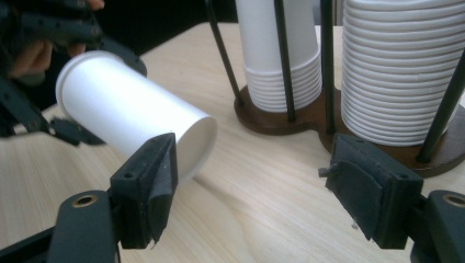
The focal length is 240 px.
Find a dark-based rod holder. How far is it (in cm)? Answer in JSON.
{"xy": [433, 157], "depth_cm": 15.5}
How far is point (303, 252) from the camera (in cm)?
14.5
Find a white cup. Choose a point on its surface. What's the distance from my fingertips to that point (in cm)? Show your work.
Where the fingertips would meet: pixel (250, 149), depth: about 11.2 cm
White cup: pixel (128, 111), depth: about 14.6 cm
Ahead = object depth - fingertip depth = 14.6 - 11.2 = 3.4 cm
Right of the fingertips: about -7.2 cm
Down from the fingertips: about -2.1 cm
Total distance = sqrt(ahead^2 + right^2 + down^2) = sqrt(3.4^2 + (-7.2)^2 + (-2.1)^2) = 8.2 cm
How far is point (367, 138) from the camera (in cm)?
17.7
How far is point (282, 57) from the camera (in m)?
0.182
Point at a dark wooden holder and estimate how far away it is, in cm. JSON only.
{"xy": [265, 123], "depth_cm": 22.7}
